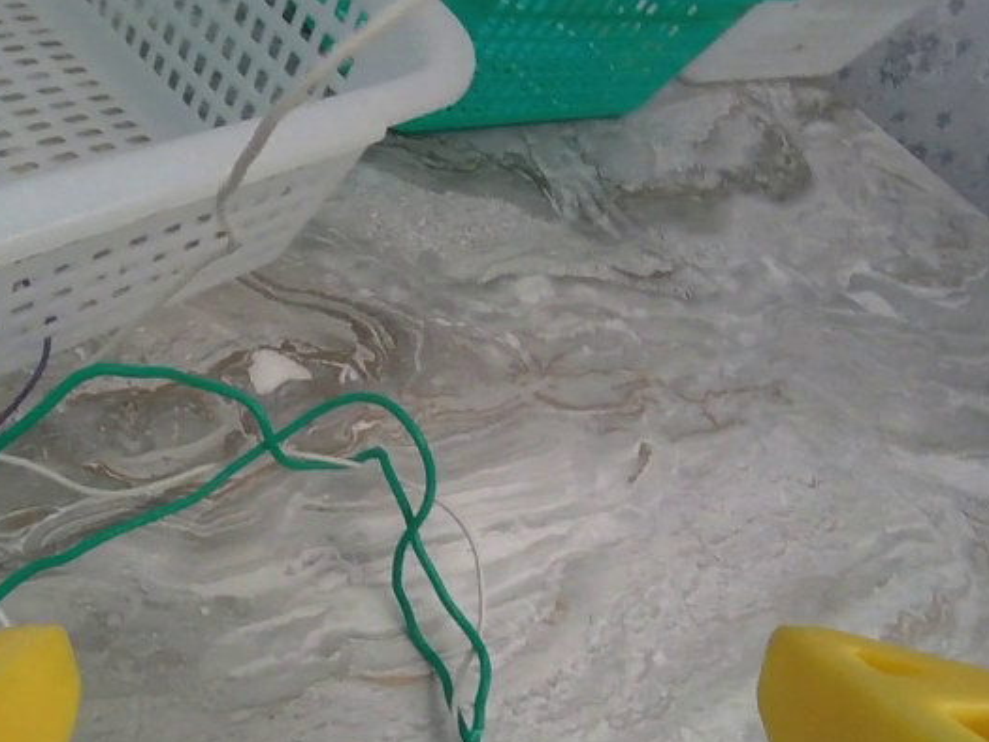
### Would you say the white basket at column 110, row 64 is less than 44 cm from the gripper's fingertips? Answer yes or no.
yes

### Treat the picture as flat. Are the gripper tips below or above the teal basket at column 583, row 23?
The gripper tips appear below the teal basket at column 583, row 23 in the picture.

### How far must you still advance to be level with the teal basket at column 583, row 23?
To be level with the teal basket at column 583, row 23, the gripper must still advance 30.1 cm.

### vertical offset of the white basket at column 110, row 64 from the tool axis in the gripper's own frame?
In the gripper's frame, the vertical correction needed to align with the white basket at column 110, row 64 is 6.2 cm up.

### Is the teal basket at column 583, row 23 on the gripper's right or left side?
The lateral correction needed for the teal basket at column 583, row 23 is to the right.

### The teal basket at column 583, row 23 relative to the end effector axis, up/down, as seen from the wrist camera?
Looking through the wrist camera, the vertical separation between the gripper's forward line and the teal basket at column 583, row 23 is 7.9 cm up.

